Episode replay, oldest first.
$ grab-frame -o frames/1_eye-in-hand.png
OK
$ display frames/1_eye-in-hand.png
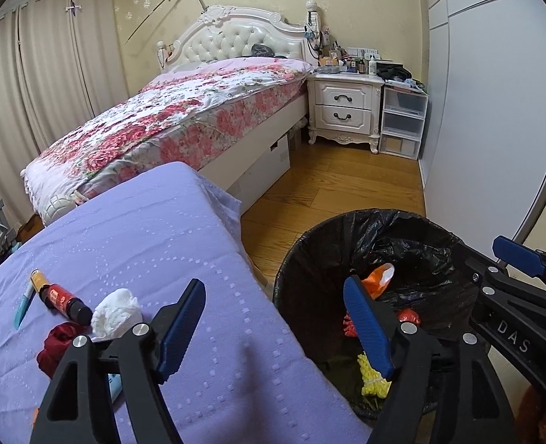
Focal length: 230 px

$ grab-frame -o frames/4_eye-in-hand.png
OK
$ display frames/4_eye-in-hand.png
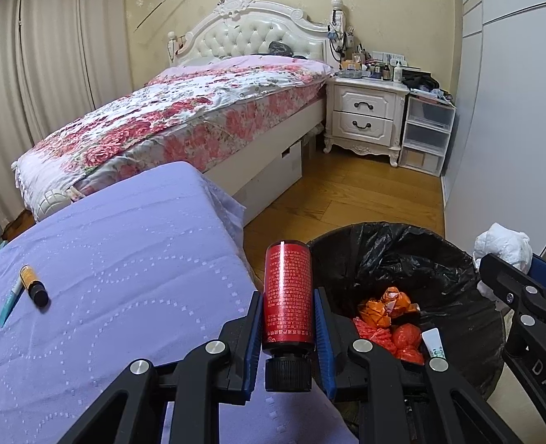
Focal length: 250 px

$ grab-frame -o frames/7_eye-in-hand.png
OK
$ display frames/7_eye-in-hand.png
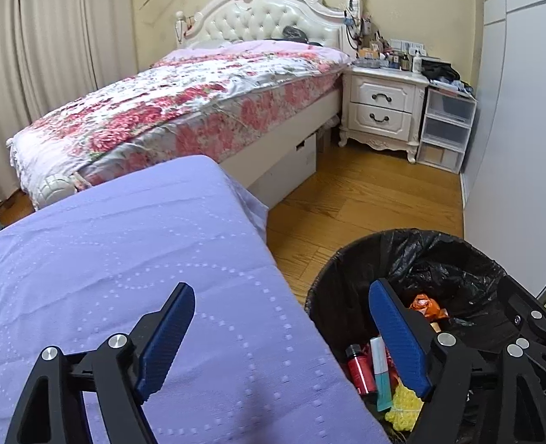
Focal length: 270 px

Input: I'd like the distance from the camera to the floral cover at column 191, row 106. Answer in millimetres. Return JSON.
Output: {"result_mm": 668}
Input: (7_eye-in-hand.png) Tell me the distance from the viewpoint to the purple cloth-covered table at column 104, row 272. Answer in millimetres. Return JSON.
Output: {"result_mm": 206}
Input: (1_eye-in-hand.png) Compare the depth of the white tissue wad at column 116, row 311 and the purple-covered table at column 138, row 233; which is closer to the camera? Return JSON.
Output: {"result": "white tissue wad"}
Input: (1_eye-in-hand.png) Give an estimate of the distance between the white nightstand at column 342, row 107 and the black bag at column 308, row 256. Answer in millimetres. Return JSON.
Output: {"result_mm": 1479}
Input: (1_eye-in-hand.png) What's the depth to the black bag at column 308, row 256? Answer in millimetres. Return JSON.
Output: {"result_mm": 289}
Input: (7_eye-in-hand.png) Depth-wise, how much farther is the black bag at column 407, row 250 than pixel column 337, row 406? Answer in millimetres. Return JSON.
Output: {"result_mm": 194}
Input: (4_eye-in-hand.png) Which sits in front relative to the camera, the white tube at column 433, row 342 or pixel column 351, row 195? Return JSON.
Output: {"result": "white tube at column 433, row 342"}
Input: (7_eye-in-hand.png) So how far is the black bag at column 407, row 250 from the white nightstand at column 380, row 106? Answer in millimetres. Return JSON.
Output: {"result_mm": 1418}
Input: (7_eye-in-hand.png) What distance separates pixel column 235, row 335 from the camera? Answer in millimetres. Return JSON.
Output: {"result_mm": 159}
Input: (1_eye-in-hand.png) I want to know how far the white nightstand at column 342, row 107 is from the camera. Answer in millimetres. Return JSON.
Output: {"result_mm": 1423}
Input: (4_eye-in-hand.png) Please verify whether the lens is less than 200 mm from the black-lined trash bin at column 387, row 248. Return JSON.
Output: {"result": false}
